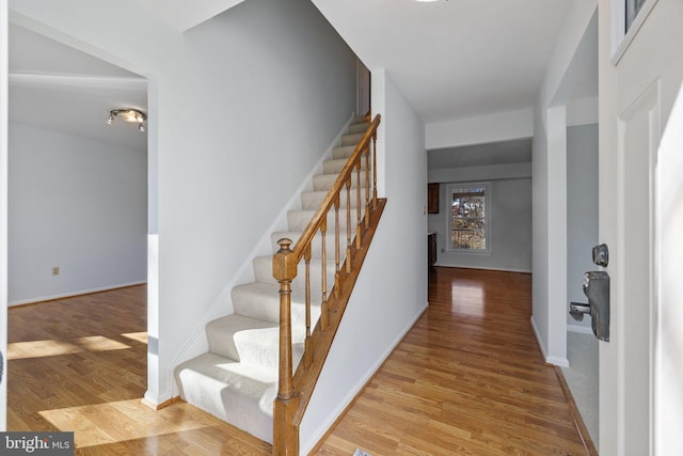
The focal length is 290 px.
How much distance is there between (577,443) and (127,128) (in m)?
5.47

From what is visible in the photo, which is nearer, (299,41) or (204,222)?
(204,222)

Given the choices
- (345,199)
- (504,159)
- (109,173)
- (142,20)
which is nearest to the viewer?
(142,20)

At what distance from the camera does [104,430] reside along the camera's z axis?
156 centimetres

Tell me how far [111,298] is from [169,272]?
333 centimetres

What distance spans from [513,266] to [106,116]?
777 cm

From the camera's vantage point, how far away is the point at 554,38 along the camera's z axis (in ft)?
6.32

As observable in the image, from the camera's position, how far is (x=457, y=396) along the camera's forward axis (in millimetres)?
1921

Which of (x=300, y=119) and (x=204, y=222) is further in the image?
(x=300, y=119)

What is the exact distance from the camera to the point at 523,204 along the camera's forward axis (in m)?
6.62

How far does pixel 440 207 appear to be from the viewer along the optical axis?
7.47 m

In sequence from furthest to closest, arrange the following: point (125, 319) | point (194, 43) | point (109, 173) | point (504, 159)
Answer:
point (504, 159) > point (109, 173) > point (125, 319) > point (194, 43)

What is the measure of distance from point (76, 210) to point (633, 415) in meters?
6.00

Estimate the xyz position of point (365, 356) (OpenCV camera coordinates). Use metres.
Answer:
(0.17, 0.91, 2.08)

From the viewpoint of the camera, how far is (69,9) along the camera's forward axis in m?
1.36

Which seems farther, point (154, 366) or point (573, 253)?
point (573, 253)

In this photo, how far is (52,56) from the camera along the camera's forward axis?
7.10ft

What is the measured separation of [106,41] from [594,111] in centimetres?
360

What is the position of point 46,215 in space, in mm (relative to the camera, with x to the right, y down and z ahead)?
(-4102, -178, 4074)

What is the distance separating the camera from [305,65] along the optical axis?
328 centimetres

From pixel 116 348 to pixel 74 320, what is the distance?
1.24 m

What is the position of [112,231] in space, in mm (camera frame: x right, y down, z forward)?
(-3792, 53, 4855)

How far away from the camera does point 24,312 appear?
354cm
